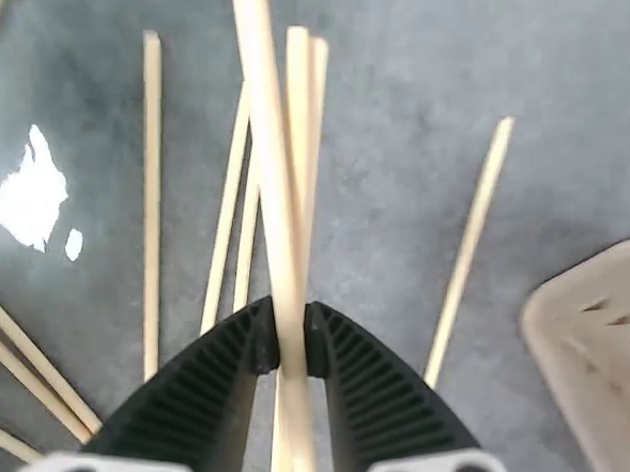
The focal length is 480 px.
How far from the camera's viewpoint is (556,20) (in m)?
0.20

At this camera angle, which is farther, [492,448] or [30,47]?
[492,448]

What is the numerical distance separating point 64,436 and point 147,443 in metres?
0.19

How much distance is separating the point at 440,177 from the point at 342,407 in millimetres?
143

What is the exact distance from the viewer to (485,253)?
0.22 metres

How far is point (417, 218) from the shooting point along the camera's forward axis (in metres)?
0.22

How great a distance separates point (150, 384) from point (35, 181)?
0.505ft

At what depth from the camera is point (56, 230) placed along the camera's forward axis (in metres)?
0.21

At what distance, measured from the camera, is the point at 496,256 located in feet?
0.73

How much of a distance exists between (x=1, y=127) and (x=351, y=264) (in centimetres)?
15.9

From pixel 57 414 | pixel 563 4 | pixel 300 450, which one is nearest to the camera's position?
pixel 300 450

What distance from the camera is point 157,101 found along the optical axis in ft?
0.67

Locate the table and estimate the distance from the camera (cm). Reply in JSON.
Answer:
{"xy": [404, 86], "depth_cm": 20.5}

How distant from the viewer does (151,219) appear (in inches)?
8.45

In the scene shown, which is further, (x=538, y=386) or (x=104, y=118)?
(x=538, y=386)

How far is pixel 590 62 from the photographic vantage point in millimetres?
204

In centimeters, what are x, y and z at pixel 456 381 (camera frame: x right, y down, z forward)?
(6.9, 7.1, 23.3)

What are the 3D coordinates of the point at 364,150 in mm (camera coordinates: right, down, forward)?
(22, -38, 211)

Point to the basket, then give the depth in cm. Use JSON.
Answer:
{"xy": [608, 333], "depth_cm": 17.5}
